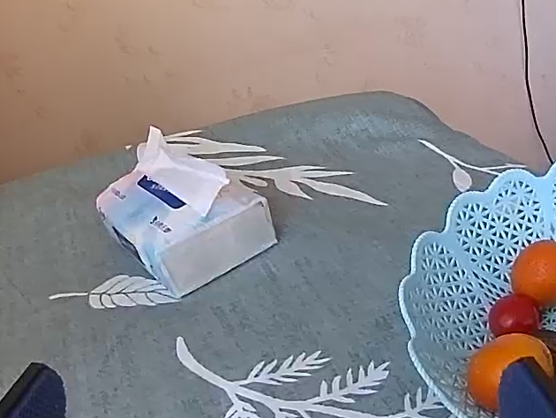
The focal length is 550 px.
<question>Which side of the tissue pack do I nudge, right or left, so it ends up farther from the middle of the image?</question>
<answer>right</answer>
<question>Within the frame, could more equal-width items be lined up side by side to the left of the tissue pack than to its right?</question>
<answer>no</answer>
